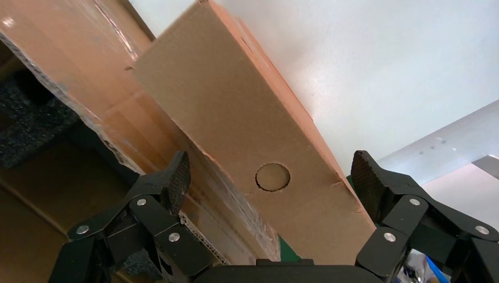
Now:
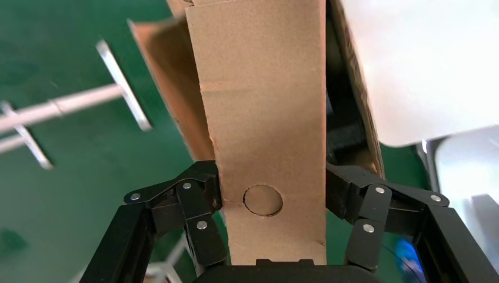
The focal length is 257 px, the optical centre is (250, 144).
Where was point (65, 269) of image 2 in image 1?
out of view
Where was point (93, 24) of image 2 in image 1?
out of view
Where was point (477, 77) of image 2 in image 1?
[358, 109]
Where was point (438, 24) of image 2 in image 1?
[296, 59]
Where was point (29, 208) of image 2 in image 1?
out of view
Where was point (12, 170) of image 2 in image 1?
out of view
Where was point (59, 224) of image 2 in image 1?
out of view
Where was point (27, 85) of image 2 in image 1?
out of view
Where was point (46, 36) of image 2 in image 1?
out of view
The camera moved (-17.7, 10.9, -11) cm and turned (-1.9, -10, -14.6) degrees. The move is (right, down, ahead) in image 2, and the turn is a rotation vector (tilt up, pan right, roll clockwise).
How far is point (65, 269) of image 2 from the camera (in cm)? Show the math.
Same point in image 1: out of view, so can't triangulate
Estimated depth ≈ 239.3 cm
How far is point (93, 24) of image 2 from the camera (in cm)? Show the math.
Same point in image 1: out of view, so can't triangulate
Estimated depth ≈ 123.1 cm
